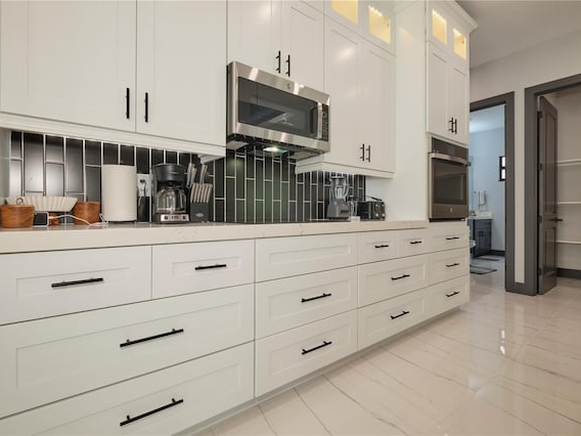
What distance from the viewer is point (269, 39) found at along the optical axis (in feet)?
6.21

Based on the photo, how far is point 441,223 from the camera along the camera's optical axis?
2.66m

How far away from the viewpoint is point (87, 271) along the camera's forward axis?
1.04m

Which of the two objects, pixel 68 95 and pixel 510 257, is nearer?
pixel 68 95

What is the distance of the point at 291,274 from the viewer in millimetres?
1569

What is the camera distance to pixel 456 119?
291 centimetres

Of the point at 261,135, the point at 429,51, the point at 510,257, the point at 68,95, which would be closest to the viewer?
the point at 68,95

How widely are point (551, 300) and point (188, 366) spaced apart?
4.00 meters

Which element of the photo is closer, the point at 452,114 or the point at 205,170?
the point at 205,170

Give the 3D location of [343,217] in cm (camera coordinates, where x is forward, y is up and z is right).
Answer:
(246, 0, 44)

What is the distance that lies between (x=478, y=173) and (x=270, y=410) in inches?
296

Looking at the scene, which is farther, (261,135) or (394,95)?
(394,95)

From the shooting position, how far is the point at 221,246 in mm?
1339

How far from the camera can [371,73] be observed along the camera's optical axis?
2.51 meters

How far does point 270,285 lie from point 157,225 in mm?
614

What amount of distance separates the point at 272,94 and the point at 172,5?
671mm

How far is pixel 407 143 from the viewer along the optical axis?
8.78ft

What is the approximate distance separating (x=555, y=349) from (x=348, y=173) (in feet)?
6.53

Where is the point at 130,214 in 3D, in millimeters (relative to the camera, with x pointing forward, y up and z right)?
(1611, 19, -848)

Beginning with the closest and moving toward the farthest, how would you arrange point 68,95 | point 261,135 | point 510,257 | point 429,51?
1. point 68,95
2. point 261,135
3. point 429,51
4. point 510,257

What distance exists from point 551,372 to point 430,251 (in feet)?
3.49

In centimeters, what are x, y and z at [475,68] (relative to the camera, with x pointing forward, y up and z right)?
(411, 210, 259)

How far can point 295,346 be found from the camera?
1.59 metres
